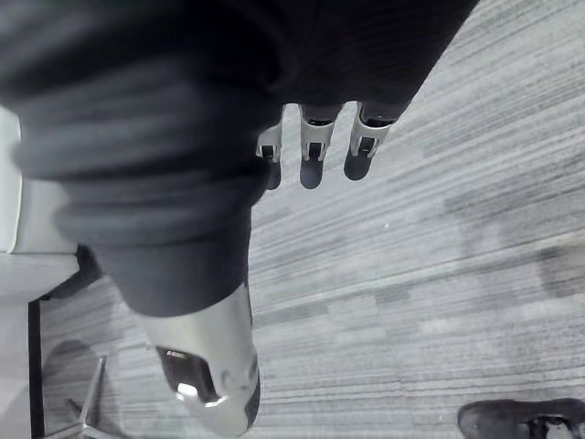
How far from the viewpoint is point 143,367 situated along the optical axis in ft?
2.916

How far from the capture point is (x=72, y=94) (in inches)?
1.55

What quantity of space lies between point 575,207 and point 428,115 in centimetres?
28.8

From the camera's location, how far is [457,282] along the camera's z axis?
0.495 m

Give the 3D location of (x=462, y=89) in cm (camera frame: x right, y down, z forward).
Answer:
(34.6, -26.7, 53.0)

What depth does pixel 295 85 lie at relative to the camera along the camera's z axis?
0.212 feet

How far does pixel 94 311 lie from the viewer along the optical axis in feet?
3.521

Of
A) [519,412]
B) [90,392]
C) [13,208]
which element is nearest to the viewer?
[519,412]

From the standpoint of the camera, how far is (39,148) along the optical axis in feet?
0.145

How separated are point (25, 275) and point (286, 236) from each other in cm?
84.7

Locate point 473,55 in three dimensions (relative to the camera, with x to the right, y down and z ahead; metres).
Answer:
(0.366, -0.333, 0.529)

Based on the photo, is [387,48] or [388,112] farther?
[388,112]

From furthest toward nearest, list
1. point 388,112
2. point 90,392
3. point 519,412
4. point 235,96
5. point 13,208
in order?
point 90,392
point 13,208
point 519,412
point 388,112
point 235,96

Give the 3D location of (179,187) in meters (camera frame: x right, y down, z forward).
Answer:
(-0.018, -0.007, 0.047)

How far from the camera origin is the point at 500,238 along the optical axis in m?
0.473

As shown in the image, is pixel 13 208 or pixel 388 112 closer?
pixel 388 112

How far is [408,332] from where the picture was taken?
52.2 centimetres

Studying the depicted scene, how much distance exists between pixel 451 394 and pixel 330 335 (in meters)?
0.232

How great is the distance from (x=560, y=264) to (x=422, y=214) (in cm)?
21.7

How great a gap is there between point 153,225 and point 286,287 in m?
0.633

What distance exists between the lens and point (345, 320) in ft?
1.911

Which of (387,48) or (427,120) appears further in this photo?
(427,120)

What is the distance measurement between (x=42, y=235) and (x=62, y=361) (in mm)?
655
